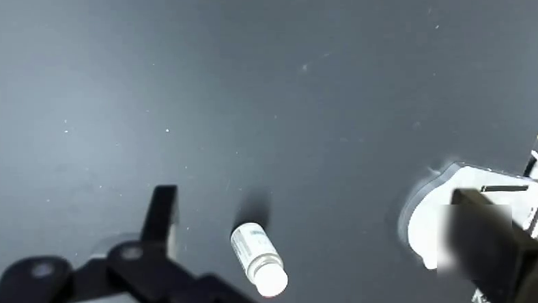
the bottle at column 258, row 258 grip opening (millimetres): 49
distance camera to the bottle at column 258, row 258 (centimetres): 65
